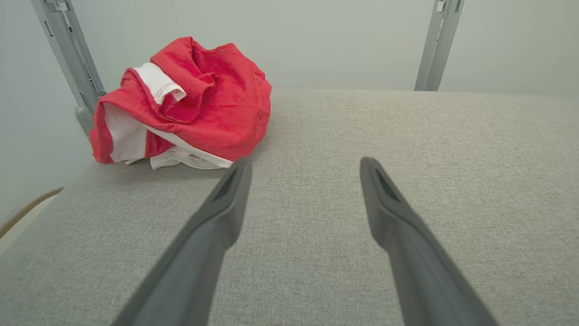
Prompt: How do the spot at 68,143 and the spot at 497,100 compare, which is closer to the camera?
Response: the spot at 497,100

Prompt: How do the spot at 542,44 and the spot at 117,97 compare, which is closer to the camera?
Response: the spot at 117,97

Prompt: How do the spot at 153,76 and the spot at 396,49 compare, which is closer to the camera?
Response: the spot at 153,76

